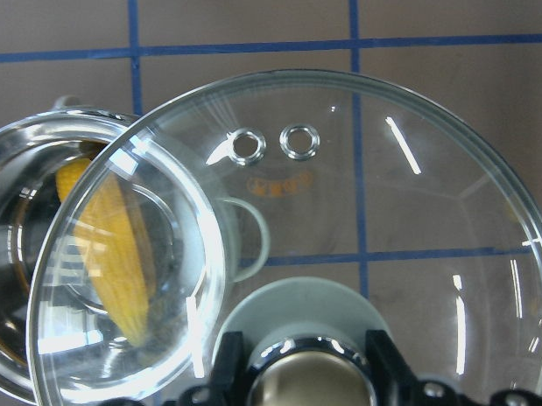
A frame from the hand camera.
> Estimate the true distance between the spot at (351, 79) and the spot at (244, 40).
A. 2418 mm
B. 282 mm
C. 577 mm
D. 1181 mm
B
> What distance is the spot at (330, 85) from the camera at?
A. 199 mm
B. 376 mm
A
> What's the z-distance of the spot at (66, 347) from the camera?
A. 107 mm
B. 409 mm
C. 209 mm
C
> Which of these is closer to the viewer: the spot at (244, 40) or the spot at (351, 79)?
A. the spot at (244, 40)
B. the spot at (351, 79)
B
